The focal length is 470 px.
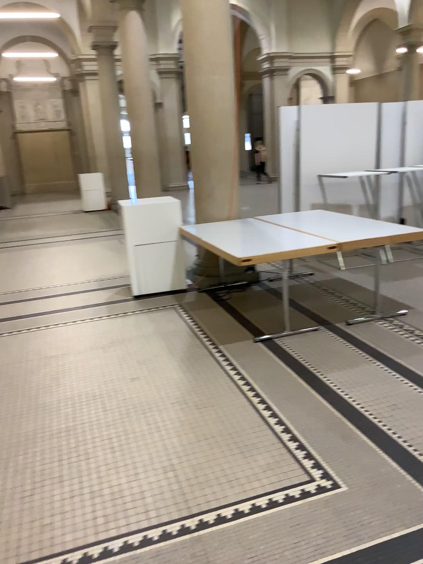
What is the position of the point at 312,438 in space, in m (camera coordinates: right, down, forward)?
(0.54, 0.85, 2.46)

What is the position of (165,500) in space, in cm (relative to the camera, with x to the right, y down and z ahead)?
(-20, 101, 211)

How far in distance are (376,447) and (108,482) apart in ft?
4.40

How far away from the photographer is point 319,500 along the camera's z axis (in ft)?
6.76

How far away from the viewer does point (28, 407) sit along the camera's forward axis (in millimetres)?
2949

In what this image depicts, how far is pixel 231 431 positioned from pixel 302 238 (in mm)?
1875

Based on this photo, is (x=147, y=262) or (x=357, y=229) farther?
(x=147, y=262)

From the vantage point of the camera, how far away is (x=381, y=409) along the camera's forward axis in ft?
8.74

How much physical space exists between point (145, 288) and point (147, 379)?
1766mm

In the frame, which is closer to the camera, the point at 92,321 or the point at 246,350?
the point at 246,350

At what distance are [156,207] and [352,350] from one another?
252 centimetres

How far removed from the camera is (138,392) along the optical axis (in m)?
3.06

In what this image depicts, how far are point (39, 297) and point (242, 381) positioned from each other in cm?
276

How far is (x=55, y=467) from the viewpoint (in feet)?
7.81

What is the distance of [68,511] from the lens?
6.85 feet

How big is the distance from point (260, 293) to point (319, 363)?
1.62 metres

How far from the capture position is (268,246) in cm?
362

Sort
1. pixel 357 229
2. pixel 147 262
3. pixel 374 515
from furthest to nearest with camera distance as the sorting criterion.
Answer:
pixel 147 262, pixel 357 229, pixel 374 515

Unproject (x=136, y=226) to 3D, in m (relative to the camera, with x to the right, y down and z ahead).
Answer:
(-0.77, -0.51, 4.88)

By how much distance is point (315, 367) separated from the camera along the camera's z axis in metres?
3.21

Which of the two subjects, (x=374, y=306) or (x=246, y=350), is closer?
(x=246, y=350)

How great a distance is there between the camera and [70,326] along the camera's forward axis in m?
4.28

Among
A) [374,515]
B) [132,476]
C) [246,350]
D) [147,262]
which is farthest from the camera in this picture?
[147,262]
